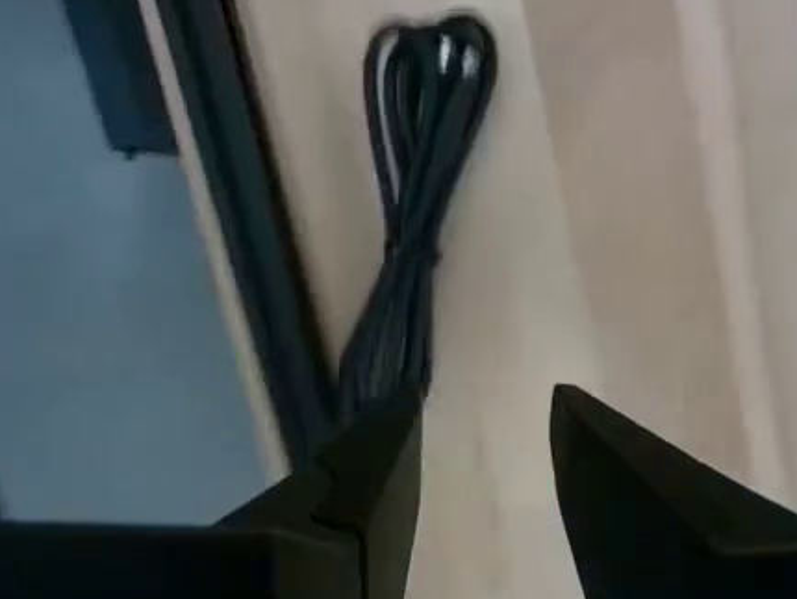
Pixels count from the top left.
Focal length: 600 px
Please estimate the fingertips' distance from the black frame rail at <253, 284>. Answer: 15 centimetres
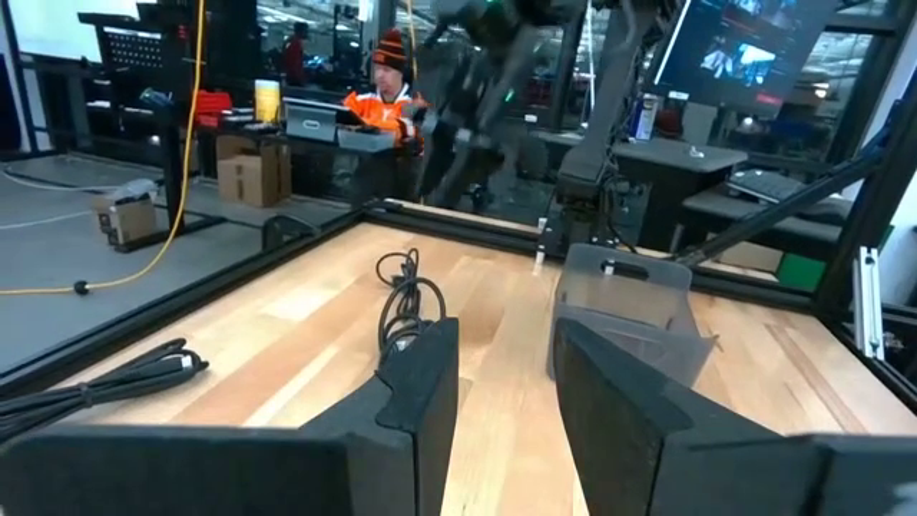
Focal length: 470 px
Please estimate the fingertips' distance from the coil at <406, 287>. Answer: 41 centimetres
